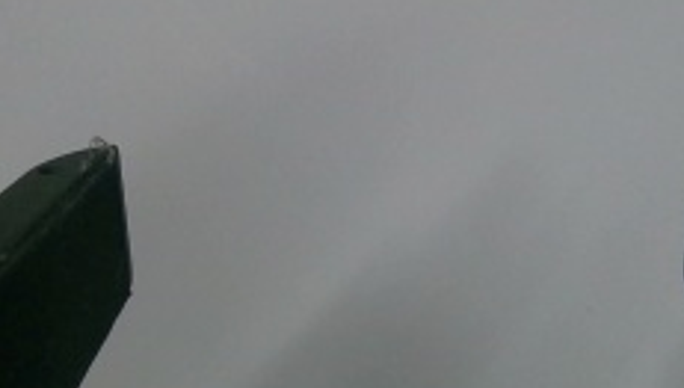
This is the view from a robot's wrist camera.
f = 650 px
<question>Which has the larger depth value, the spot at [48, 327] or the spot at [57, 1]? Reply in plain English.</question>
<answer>That's the spot at [57, 1].</answer>
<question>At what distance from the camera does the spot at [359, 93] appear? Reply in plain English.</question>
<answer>Somewhere near 181 millimeters.</answer>
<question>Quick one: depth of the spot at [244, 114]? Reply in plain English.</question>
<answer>The spot at [244, 114] sits about 182 millimeters away.</answer>
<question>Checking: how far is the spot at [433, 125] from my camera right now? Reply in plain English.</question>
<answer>Roughly 173 millimeters from the viewpoint.</answer>
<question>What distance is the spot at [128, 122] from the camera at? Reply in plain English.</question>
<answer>It's roughly 185 millimeters from the lens.</answer>
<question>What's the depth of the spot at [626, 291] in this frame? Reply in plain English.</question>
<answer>About 146 millimeters.</answer>
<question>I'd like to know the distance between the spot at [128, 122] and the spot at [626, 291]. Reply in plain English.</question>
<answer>My estimate is 138 millimeters.</answer>
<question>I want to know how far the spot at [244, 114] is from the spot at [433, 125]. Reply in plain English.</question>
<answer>Just about 53 millimeters.</answer>
